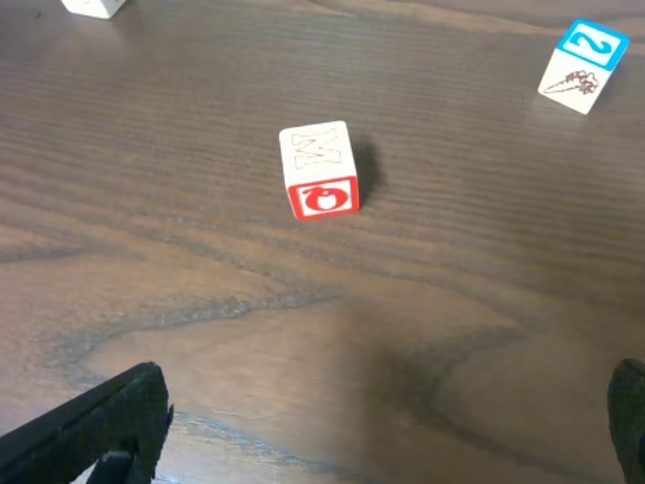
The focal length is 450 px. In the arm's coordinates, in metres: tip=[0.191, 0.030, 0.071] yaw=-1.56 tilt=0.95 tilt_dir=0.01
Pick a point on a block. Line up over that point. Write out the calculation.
Block: at (591, 49)
Spot straight below the gripper: (381, 438)
Gap right in the picture ≈ 0.103 m
Gap up in the picture ≈ 0.172 m
Picture right, in the arm's axes = (cos(yaw), sin(yaw)) = (cos(-1.56), sin(-1.56)) = (0.011, -1.000)
Picture up, in the arm's axes = (-sin(yaw), cos(yaw)) = (1.000, 0.011)
Move = gap right × picture right + gap up × picture up = 0.103 × (0.011, -1.000) + 0.172 × (1.000, 0.011) = (0.173, -0.101) m
New position = tip + move = (0.191, 0.030) + (0.173, -0.101) = (0.364, -0.071) m
Distance to move = √(0.173² + (-0.101)²) = 0.200 m
Already lined up (within 0.02 m)? 0.200 ≥ 0.02, so no
